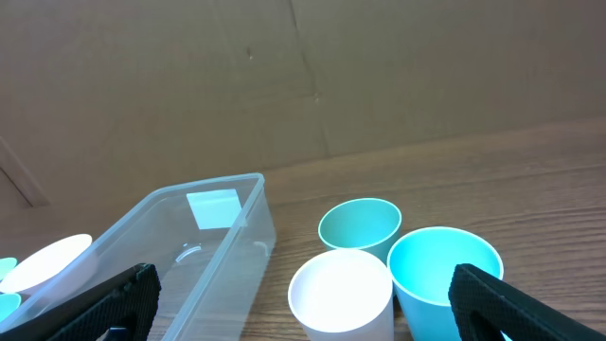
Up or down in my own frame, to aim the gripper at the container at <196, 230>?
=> down
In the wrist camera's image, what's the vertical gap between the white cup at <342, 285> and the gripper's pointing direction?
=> down 10.9cm
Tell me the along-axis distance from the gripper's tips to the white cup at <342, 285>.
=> 10.6cm
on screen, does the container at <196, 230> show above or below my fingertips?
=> above
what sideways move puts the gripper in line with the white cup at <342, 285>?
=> right 3.2cm
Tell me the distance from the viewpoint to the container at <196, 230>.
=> 47.0cm
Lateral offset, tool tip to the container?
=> left 16.1cm
